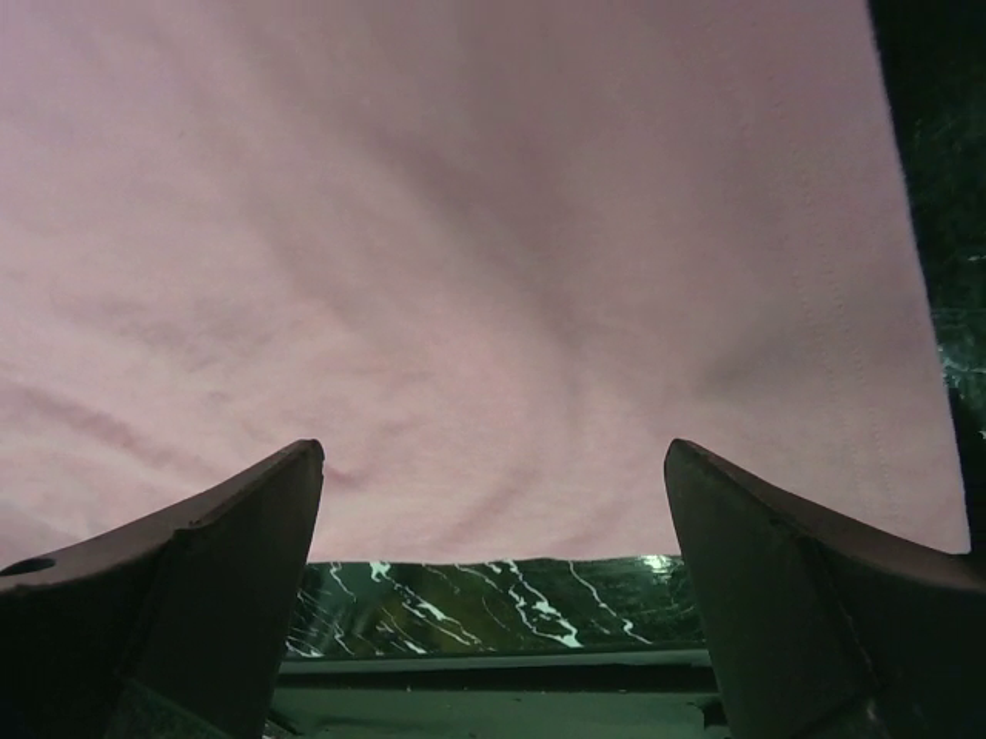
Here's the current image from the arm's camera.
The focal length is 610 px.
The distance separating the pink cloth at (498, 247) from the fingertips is 51 millimetres.
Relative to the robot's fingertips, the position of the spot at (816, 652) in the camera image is lower.
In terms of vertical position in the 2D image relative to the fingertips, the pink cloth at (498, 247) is further up.
